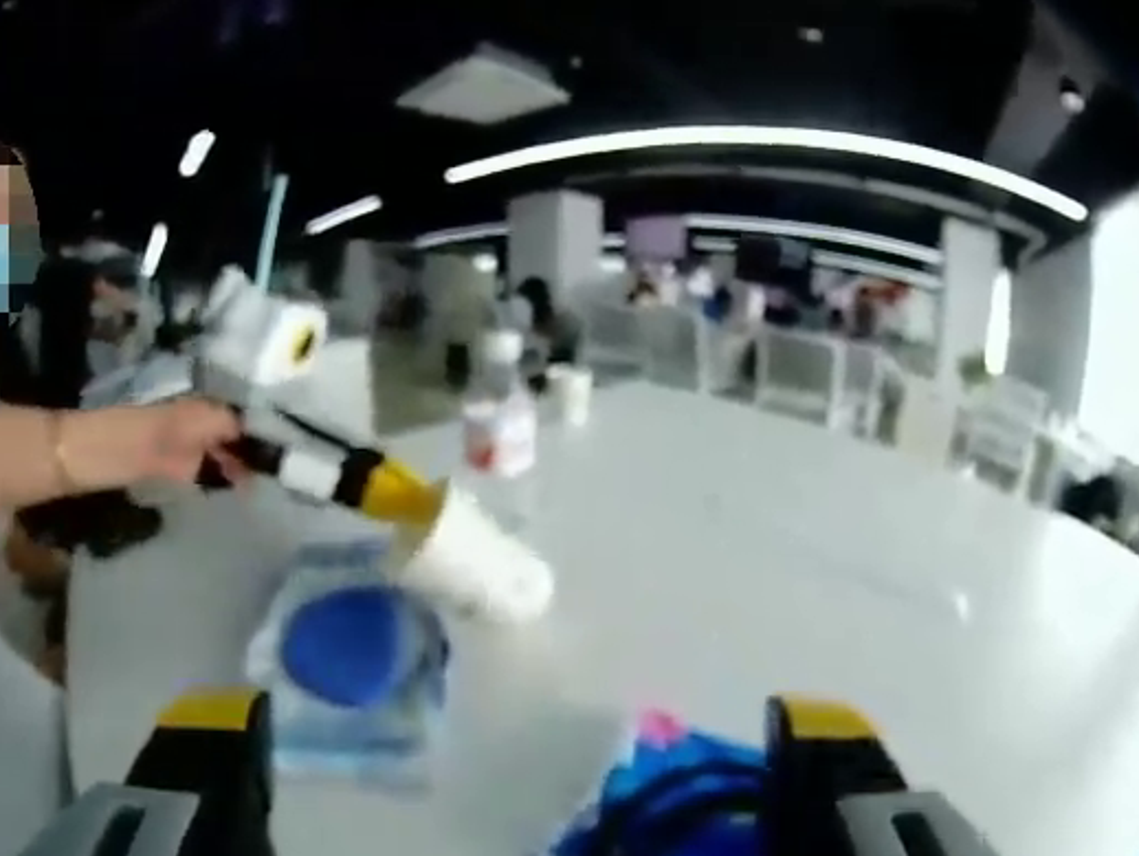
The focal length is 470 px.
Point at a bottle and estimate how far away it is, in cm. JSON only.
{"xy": [498, 416], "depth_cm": 37.3}
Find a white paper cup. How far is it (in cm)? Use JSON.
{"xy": [570, 383], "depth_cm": 71.3}
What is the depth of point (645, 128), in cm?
291.0
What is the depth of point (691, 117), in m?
2.577
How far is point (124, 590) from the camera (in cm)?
31.3
